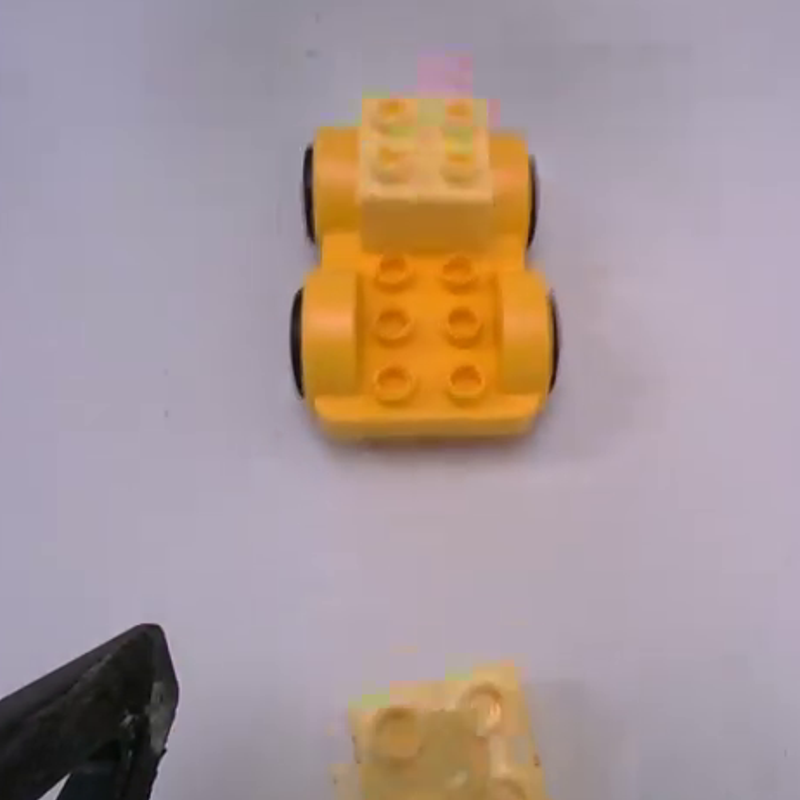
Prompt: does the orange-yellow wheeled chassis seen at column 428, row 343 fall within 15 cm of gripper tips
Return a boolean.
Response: true

